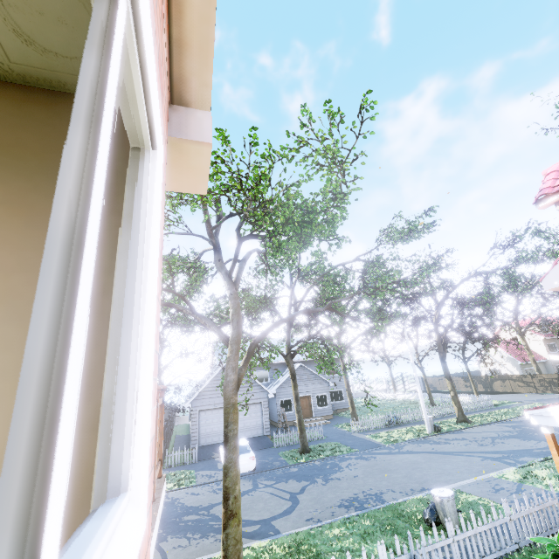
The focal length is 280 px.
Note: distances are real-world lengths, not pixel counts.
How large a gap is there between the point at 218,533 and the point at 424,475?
9506mm

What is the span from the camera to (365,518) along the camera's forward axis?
9.68 m

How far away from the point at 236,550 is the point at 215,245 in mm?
9349

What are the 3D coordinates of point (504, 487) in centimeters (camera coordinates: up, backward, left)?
(-820, -1100, -885)

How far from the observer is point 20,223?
1.36m

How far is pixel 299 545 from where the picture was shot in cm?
870

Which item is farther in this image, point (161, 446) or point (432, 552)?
point (432, 552)

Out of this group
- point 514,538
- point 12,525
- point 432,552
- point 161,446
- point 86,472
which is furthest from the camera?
point 514,538

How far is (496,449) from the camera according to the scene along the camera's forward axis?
15.7m

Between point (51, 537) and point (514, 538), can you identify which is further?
point (514, 538)

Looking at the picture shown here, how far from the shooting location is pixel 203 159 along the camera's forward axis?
7.05ft

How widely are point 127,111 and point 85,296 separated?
0.83 meters

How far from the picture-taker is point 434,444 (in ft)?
58.5

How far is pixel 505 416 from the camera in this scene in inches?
924

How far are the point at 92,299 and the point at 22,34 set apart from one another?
1.37 m

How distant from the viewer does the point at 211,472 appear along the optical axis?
652 inches

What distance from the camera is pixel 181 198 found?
11.5 meters

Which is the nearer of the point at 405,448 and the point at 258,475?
the point at 258,475

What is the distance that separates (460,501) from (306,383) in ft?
65.5

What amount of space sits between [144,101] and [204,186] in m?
1.53

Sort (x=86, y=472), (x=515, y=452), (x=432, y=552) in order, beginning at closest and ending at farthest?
1. (x=86, y=472)
2. (x=432, y=552)
3. (x=515, y=452)

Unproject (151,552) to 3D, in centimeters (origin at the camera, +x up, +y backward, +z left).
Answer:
(-207, -212, 97)

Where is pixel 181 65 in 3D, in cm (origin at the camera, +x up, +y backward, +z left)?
(152, -199, 70)
